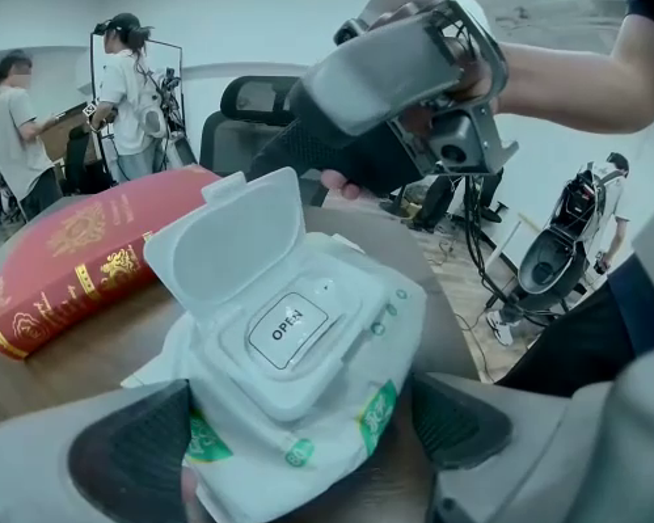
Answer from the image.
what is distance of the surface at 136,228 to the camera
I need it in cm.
12.7 cm.
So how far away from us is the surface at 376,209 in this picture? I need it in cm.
258.6 cm.
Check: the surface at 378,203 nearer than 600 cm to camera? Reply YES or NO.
YES.
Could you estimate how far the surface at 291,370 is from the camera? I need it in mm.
84 mm.
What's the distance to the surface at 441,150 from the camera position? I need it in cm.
14.0 cm.
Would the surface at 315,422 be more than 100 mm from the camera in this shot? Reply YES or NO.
NO.
